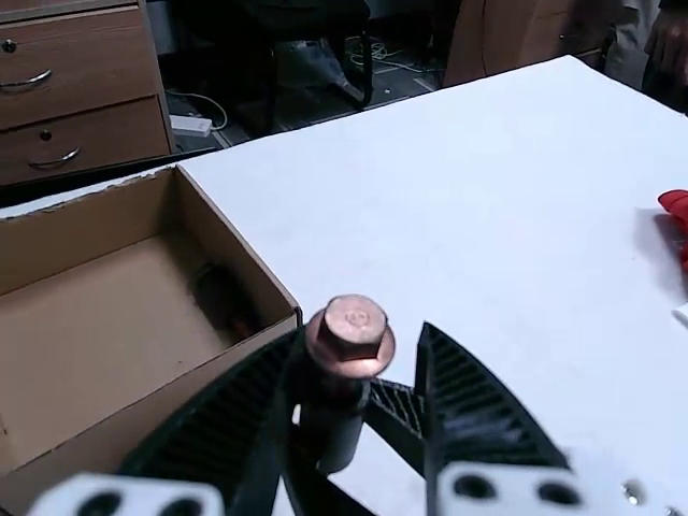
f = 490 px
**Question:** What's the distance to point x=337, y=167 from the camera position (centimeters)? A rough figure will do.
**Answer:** About 41 cm.

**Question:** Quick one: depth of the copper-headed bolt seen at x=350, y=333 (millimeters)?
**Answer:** About 107 mm.

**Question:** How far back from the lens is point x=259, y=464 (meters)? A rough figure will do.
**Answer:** About 0.09 m.

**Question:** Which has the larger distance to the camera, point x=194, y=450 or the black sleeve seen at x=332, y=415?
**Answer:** The black sleeve seen at x=332, y=415.

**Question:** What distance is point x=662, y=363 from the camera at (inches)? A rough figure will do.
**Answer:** About 12 in.

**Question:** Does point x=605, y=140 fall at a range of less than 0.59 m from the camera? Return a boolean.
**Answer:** True

